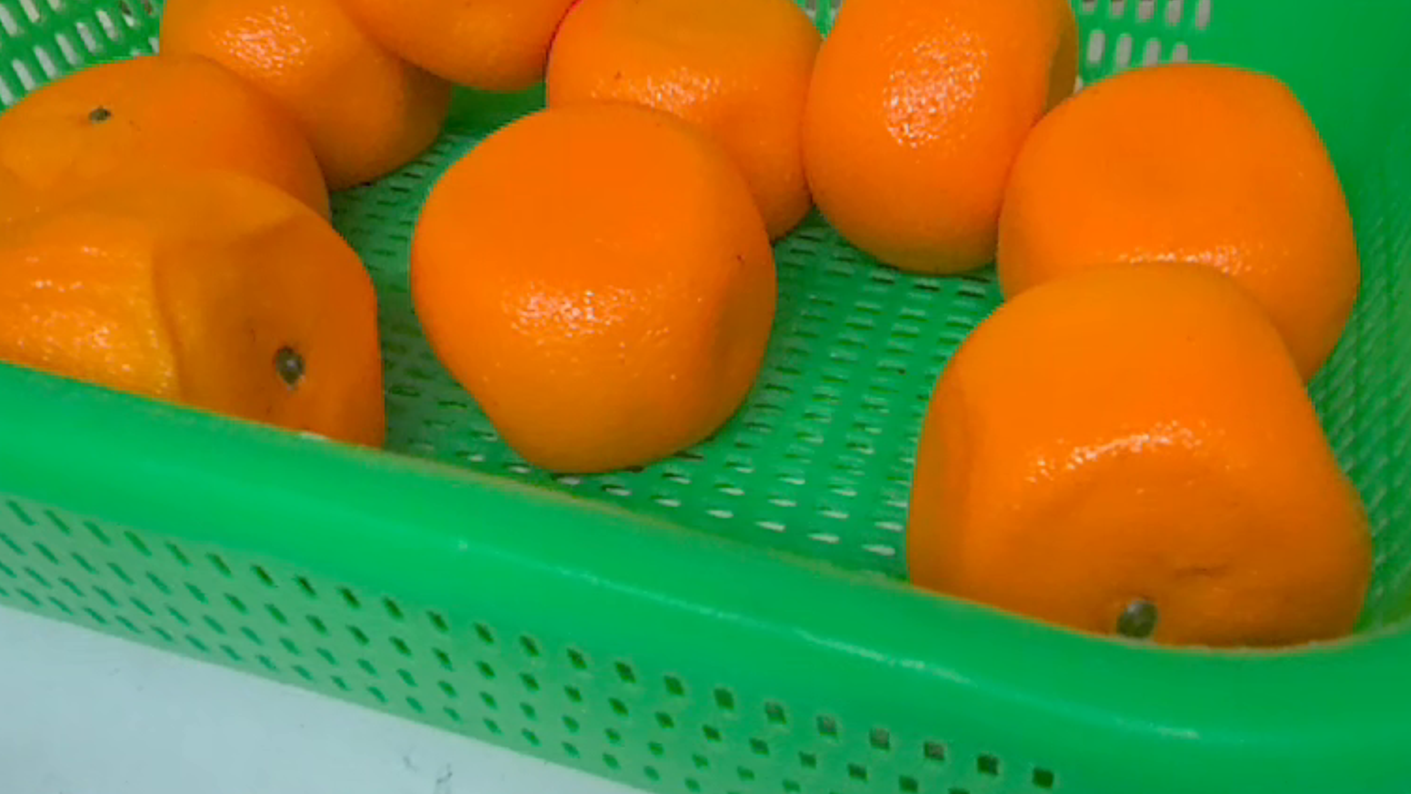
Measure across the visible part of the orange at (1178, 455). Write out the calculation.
True size ≈ 6.3 cm
Edges: (916, 455), (1331, 455)
Size in the image = 1331 − 916 = 415 px
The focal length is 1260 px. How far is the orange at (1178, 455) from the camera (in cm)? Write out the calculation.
Depth = focal length × true size / size in the image = 1260 × 6.3 / 415 = 19.1 cm
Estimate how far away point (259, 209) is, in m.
0.238
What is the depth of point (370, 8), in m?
0.311
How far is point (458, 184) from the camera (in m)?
0.265
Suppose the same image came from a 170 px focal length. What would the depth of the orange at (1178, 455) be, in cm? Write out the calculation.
Depth = focal length × true size / size in the image = 170 × 6.3 / 415 = 2.6 cm
